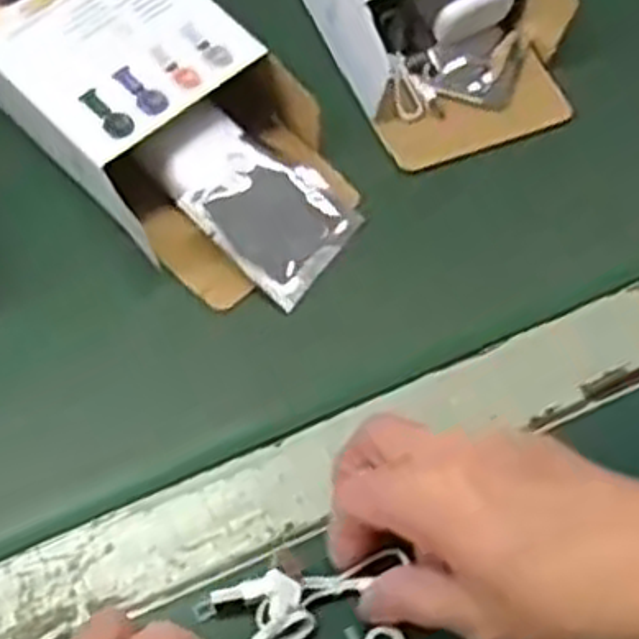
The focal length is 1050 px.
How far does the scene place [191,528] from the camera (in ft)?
1.380

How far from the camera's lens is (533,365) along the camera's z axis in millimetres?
460

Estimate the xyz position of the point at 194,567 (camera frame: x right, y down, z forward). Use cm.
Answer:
(-5.0, 9.9, 41.4)

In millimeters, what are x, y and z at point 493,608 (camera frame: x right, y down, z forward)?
(56, 93, 342)

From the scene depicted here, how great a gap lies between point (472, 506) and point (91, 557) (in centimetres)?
15.8

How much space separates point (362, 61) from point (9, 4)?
0.167 meters

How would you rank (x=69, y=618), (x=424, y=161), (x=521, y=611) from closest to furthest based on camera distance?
1. (x=521, y=611)
2. (x=69, y=618)
3. (x=424, y=161)

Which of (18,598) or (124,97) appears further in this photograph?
(124,97)

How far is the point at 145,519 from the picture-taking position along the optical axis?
41.9 cm

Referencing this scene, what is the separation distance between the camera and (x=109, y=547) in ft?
1.351

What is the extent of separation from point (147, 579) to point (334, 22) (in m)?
0.288

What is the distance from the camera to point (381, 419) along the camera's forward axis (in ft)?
1.293

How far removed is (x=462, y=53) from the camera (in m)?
0.558

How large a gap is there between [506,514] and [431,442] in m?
0.045

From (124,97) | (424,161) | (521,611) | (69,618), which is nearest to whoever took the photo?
(521,611)

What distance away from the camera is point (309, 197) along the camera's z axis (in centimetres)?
49.3

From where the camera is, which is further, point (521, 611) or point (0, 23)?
point (0, 23)

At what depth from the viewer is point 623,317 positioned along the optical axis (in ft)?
1.589

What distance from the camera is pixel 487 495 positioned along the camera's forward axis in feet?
1.131

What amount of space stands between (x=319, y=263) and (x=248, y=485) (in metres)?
0.110

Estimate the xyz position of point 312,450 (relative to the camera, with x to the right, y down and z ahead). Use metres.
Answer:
(-0.003, 0.055, 0.438)

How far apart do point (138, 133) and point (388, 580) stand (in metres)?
0.213

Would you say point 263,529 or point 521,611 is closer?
point 521,611
